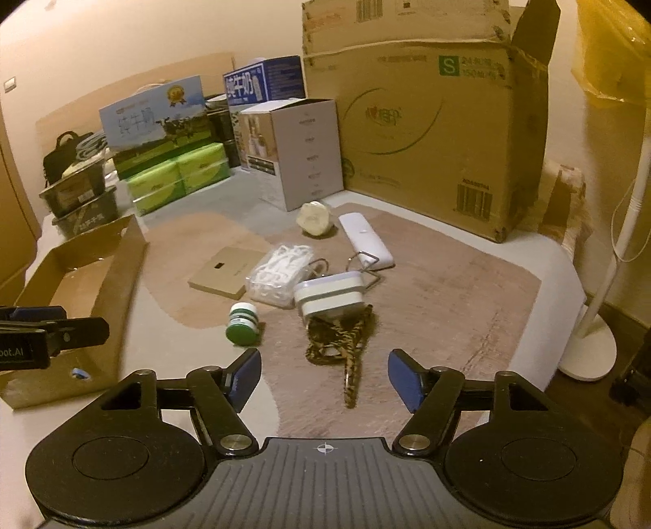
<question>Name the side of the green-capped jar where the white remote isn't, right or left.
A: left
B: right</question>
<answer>A</answer>
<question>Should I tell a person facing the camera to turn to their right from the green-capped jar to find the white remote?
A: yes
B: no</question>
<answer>B</answer>
